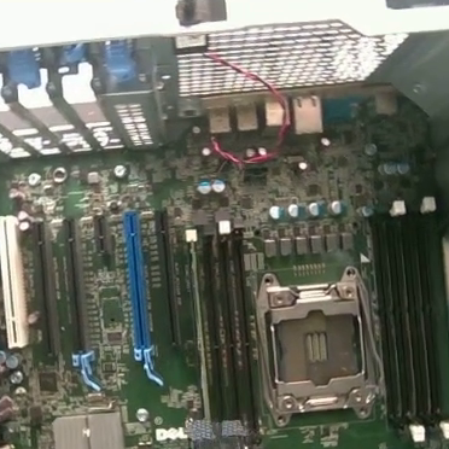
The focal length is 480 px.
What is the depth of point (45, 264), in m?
0.317
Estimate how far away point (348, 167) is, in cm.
32.8
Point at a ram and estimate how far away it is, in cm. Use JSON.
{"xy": [200, 327], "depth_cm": 30.4}
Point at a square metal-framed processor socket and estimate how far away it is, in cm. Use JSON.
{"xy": [313, 348], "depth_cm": 32.4}
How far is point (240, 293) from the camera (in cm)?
32.3
